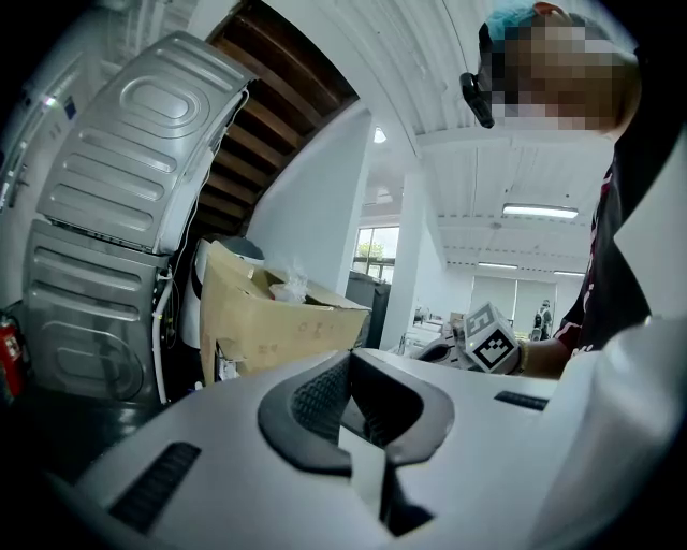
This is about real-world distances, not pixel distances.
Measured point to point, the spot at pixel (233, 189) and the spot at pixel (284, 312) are 1.8 m apart.
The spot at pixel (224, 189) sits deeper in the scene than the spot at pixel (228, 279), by 1.0 m.
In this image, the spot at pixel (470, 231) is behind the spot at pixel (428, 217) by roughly 0.5 m.
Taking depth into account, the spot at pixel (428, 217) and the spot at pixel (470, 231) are 1.5 m apart.
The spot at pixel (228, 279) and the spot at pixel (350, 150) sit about 1.3 m from each other.
